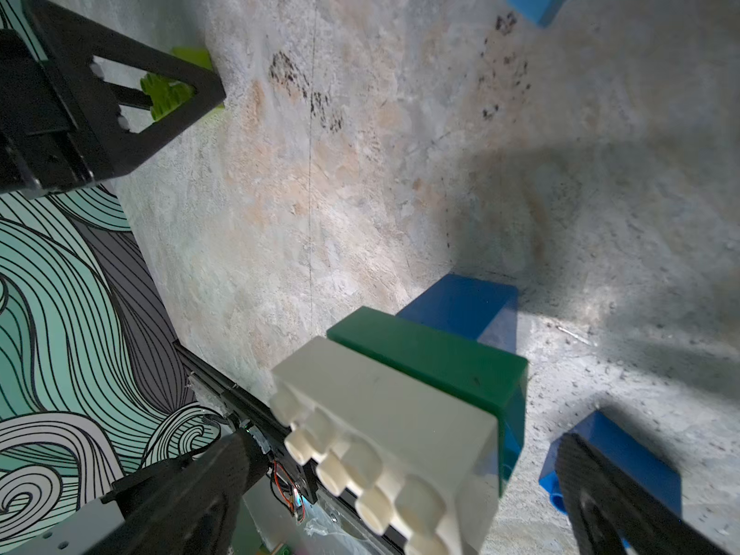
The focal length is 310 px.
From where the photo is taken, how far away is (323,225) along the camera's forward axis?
187 millimetres

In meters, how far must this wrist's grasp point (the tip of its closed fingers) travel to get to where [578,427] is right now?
0.08

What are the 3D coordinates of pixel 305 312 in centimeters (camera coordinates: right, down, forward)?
(-4.7, 2.5, 23.9)

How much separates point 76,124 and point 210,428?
0.69 m

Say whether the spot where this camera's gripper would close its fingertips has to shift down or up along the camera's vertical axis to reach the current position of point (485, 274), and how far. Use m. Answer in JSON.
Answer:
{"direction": "up", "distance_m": 0.051}

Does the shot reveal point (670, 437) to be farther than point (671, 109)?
Yes

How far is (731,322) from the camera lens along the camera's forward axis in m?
0.08

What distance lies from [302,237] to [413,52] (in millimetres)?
122

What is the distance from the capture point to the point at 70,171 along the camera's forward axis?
15.4 cm

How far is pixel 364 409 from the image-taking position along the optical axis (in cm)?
7.7

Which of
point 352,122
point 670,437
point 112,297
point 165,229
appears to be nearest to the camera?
point 670,437

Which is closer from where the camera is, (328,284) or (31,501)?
(328,284)

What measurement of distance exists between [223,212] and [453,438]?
264 mm

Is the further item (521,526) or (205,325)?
(205,325)

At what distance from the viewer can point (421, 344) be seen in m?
0.09

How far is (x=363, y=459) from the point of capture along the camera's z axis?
7.0 cm

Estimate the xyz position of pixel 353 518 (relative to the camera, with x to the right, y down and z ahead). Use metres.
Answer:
(-0.015, 0.227, 0.321)

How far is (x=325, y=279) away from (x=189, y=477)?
0.13m

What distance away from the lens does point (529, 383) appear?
0.13m

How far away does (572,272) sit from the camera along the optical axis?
10.2 cm

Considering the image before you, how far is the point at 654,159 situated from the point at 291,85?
0.518 ft

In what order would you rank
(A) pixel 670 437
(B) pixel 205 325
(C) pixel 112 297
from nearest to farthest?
1. (A) pixel 670 437
2. (B) pixel 205 325
3. (C) pixel 112 297

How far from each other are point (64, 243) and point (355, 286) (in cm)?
55.2

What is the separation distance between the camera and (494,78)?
9.8 centimetres

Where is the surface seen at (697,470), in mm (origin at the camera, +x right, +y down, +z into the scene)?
(110, 61, 96)

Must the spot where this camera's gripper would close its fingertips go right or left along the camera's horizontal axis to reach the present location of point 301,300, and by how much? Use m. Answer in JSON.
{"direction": "left", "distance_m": 0.059}

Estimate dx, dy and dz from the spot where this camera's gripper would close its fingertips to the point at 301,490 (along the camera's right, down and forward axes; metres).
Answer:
(-0.085, 0.175, 0.269)
